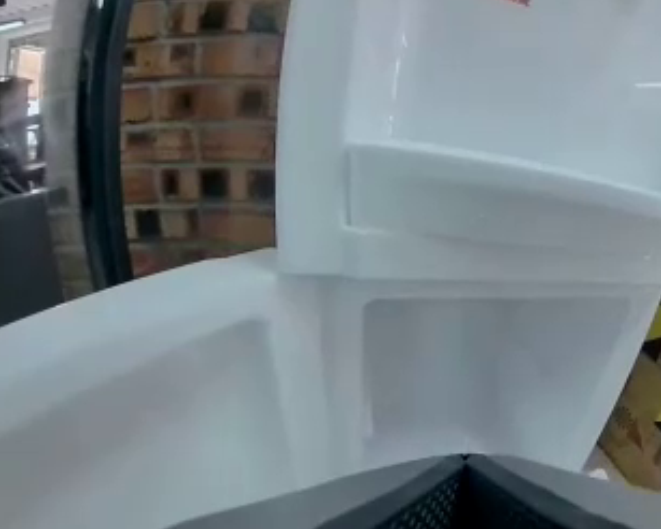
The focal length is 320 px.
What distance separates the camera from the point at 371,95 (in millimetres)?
123

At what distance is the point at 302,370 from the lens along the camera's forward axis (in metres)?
0.165

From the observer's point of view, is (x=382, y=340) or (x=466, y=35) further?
(x=382, y=340)

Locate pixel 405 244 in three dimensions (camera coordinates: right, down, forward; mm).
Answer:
(28, -8, 124)

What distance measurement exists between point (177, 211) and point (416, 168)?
442 millimetres

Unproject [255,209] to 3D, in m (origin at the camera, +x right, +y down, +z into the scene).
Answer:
(-0.102, -0.073, 0.463)

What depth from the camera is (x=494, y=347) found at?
0.339 m

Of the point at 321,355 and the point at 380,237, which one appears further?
the point at 321,355

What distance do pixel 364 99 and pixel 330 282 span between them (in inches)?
3.31

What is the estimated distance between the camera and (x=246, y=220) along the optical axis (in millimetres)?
469

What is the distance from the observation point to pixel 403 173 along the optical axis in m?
0.108

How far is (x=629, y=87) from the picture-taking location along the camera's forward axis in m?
0.117

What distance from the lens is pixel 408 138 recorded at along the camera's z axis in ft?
0.455

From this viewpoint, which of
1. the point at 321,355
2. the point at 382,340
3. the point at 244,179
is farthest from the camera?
the point at 244,179

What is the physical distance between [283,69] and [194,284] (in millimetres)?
84

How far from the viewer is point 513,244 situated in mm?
113

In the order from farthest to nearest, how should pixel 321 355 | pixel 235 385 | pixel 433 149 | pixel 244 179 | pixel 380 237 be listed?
1. pixel 244 179
2. pixel 321 355
3. pixel 235 385
4. pixel 380 237
5. pixel 433 149

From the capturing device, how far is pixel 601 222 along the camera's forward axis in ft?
0.312

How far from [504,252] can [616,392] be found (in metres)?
0.245

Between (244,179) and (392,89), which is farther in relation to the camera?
(244,179)

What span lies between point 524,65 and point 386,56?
0.221 ft

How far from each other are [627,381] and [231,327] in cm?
50.6

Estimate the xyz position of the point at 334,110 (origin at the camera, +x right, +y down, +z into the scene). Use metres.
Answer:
(-0.001, -0.055, 0.115)
